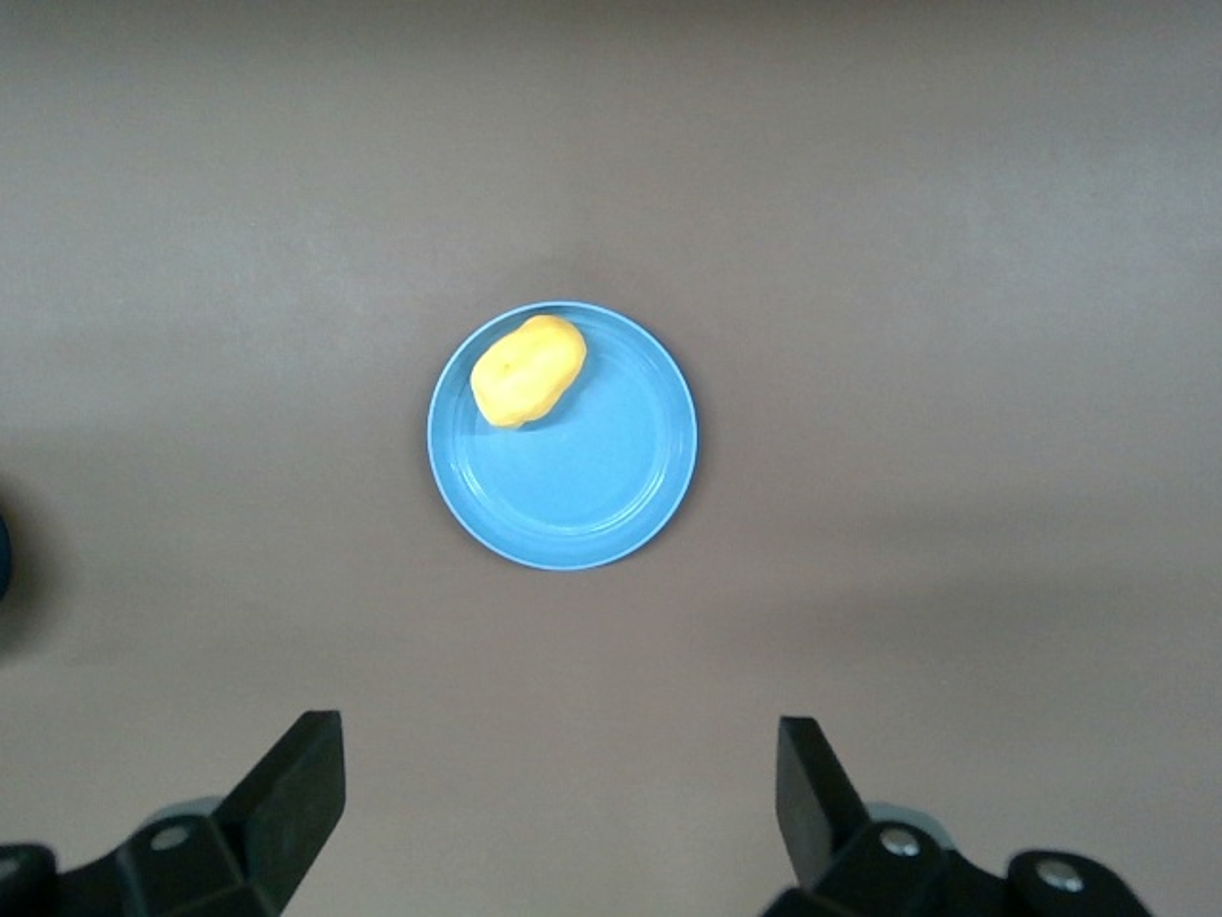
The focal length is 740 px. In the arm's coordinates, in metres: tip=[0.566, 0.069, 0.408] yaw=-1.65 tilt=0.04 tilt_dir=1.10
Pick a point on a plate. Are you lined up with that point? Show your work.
Plate: pixel (594, 478)
Going straight down, the gripper lands at: (616, 486)
Error right in the picture: about -0.016 m
Error up in the picture: about 0.006 m
Picture right, in the arm's axes = (cos(yaw), sin(yaw)) = (cos(-1.65), sin(-1.65)) = (-0.079, -0.997)
Picture up, in the arm's axes = (-sin(yaw), cos(yaw)) = (0.997, -0.079)
Move = error right * picture right + error up * picture up = -0.016 * (-0.079, -0.997) + 0.006 * (0.997, -0.079) = (0.007, 0.015) m
Goal = tip + move = (0.566, 0.069) + (0.007, 0.015) = (0.573, 0.084) m
Length of the move = sqrt(0.007^2 + 0.015^2) = 0.017 m
Lined up (within 0.02 m)? 0.017 < 0.02, so yes
